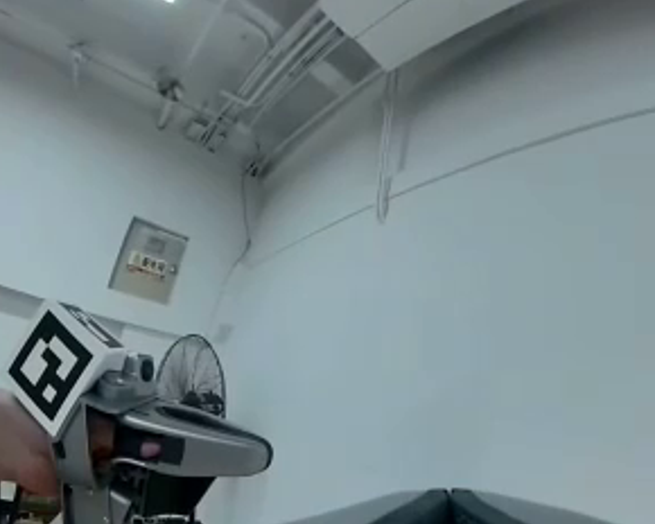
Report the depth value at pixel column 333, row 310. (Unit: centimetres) Around 161.4 centimetres
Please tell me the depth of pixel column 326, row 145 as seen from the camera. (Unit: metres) Around 2.513 metres
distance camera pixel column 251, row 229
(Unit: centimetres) Around 311.9 centimetres
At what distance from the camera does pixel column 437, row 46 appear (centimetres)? Around 197.6 centimetres
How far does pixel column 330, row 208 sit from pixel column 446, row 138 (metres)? Around 0.786 metres
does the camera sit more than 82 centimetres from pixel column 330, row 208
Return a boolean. True
